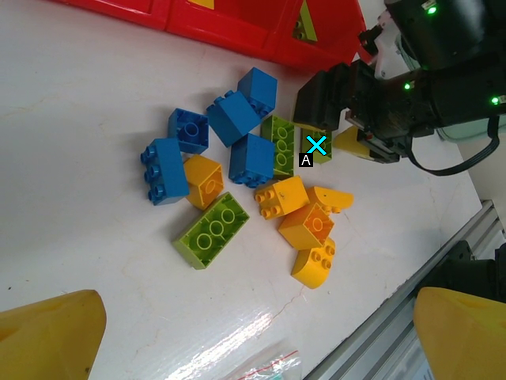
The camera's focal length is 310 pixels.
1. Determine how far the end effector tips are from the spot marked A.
28.9 centimeters
